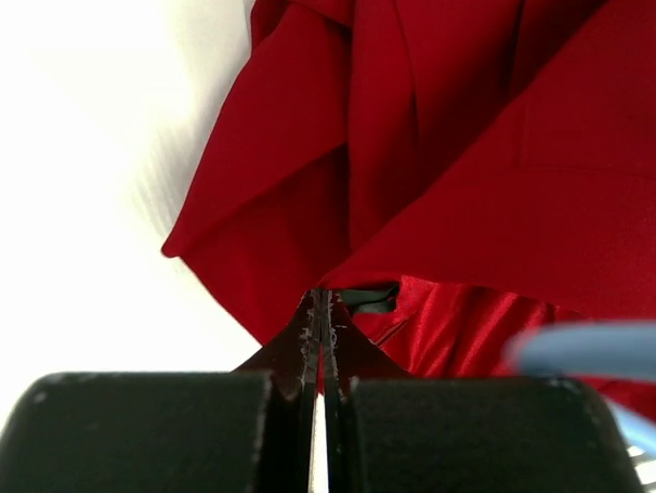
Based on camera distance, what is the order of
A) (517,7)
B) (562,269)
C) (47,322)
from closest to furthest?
1. (562,269)
2. (517,7)
3. (47,322)

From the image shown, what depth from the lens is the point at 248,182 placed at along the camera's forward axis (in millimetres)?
194

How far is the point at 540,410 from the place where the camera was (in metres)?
0.033

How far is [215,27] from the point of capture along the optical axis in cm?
19.4

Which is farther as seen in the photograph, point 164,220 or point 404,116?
point 164,220

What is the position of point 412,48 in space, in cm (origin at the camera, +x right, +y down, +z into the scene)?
(3.3, -7.8, 16.6)

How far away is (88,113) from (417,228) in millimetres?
163

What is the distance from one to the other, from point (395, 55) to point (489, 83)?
0.051 m

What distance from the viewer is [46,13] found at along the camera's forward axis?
0.183 m

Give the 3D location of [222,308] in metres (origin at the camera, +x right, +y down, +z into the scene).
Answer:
(-0.058, 0.034, 0.233)

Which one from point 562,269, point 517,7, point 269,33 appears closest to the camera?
point 562,269

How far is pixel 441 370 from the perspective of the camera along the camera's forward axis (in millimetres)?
249

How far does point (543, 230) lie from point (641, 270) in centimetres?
2.9

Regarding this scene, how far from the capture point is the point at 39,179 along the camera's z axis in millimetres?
203

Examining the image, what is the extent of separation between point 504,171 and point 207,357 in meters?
0.184

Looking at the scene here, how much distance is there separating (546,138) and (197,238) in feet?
0.513

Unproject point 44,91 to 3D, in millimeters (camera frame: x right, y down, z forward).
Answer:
(-130, -71, 192)

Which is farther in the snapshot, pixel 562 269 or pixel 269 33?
pixel 269 33

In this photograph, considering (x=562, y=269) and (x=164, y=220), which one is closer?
(x=562, y=269)

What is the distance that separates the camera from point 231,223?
21.1 cm

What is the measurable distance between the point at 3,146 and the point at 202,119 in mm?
93

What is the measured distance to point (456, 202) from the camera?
145 mm

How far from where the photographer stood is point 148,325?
0.231 meters
